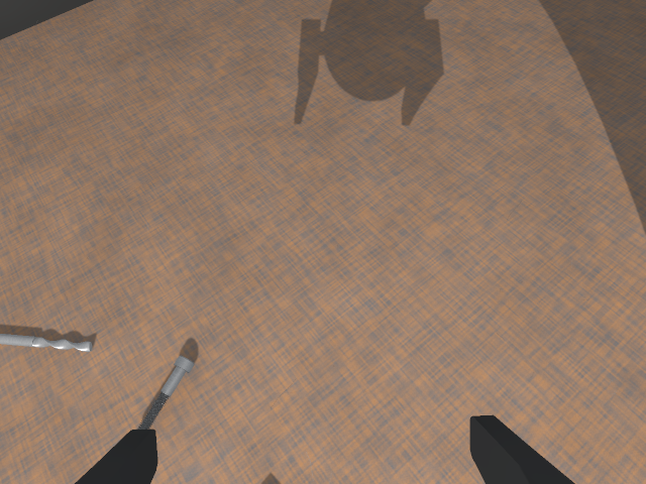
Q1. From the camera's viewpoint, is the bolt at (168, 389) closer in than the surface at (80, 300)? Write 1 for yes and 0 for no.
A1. 1

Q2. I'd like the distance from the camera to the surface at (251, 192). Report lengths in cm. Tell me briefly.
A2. The surface at (251, 192) sits 39.6 cm from the camera.

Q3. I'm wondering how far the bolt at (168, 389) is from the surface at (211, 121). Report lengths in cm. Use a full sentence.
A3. Measured in 3D, the distance from the surface at (211, 121) to the bolt at (168, 389) is 26.7 cm.

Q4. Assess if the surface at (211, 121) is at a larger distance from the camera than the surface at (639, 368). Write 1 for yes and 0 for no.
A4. 1

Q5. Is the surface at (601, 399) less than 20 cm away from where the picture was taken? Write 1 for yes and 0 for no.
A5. 0

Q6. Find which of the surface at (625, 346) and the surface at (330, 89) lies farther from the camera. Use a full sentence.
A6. Between the surface at (625, 346) and the surface at (330, 89), the greater distance from the camera belongs to the surface at (330, 89).

